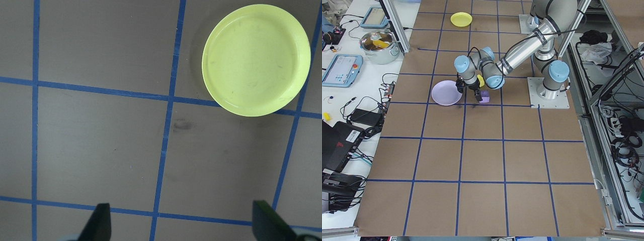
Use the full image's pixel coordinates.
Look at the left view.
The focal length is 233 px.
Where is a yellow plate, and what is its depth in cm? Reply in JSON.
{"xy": [256, 60], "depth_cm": 41.2}
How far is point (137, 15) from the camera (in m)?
0.396
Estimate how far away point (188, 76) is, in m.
0.419
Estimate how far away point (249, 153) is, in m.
0.452
